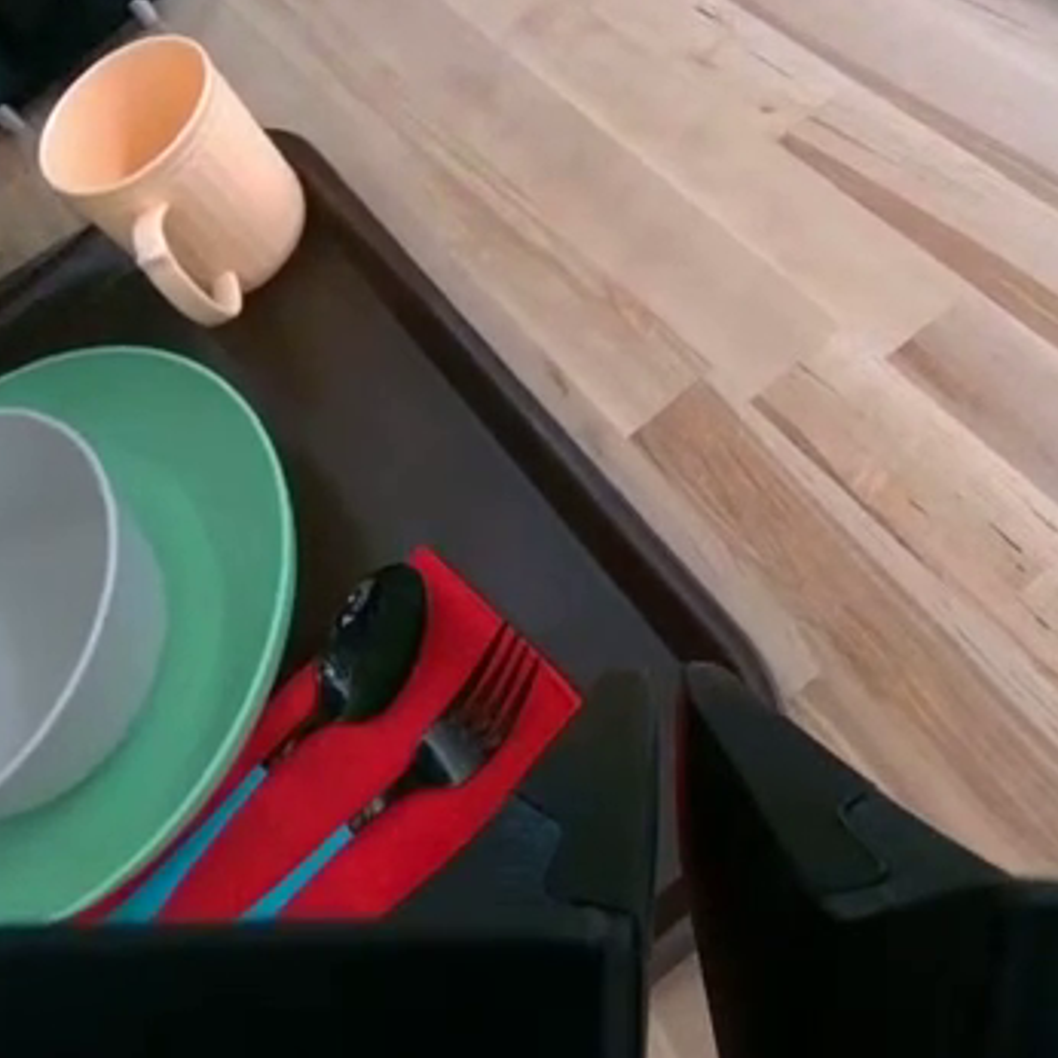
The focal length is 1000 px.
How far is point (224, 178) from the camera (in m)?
0.422
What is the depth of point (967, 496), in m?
0.335
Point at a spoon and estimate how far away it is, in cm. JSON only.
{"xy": [371, 652], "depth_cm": 35.2}
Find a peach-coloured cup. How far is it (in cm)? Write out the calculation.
Position in the image: (166, 166)
Endpoints: (115, 240), (243, 108)
Apparent size = √((243 − 115)² + (240 − 108)²) = 184 px
Actual size ≈ 7.8 cm
Distance = focal length × actual size / apparent size = 1000 × 7.8 / 184 = 42.4 cm
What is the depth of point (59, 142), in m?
0.427
